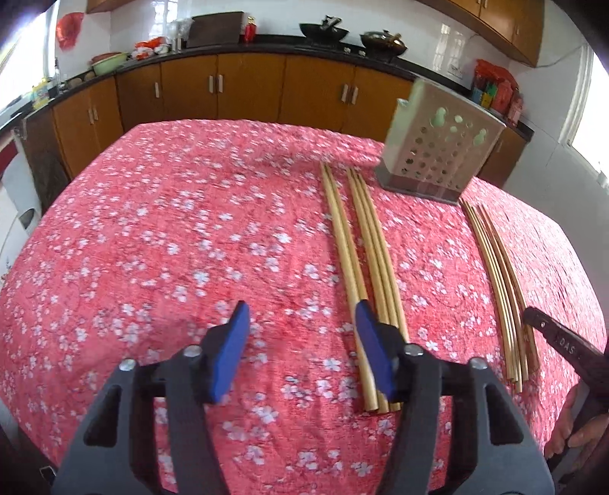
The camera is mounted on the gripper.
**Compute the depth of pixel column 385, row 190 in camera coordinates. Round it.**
Its depth is about 27 cm.

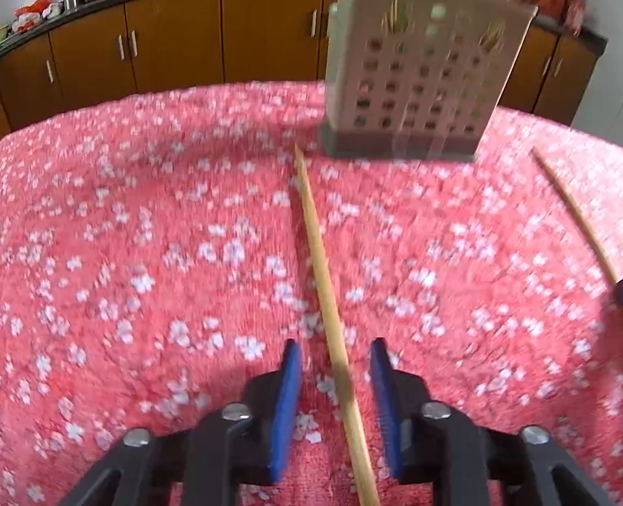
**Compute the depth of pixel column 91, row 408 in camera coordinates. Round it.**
Its depth is about 11 cm.

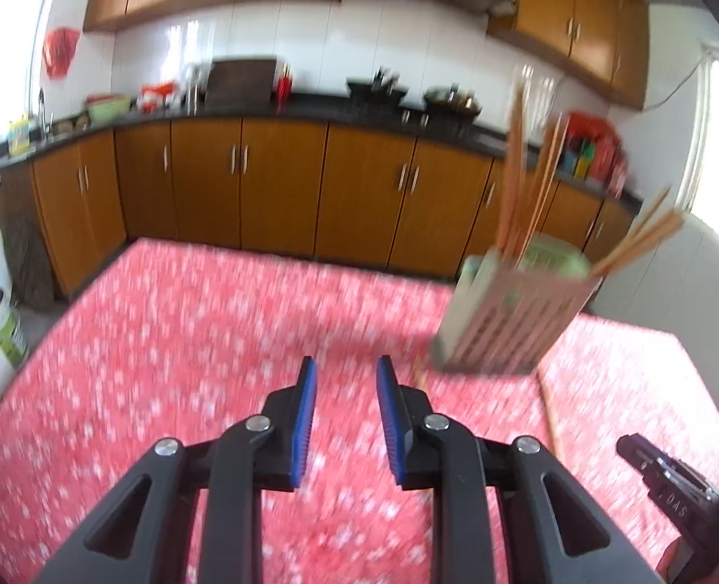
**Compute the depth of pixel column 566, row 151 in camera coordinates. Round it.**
Its depth is about 155 cm.

